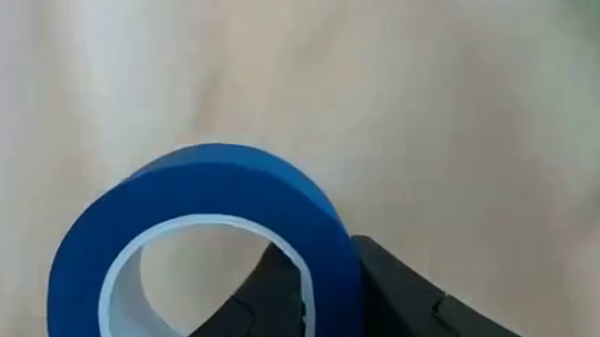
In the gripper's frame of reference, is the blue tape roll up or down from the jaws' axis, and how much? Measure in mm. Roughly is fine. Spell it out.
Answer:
Twenty-seven millimetres up.
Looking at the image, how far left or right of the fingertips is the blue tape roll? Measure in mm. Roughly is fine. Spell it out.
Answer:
Twenty-four millimetres left.
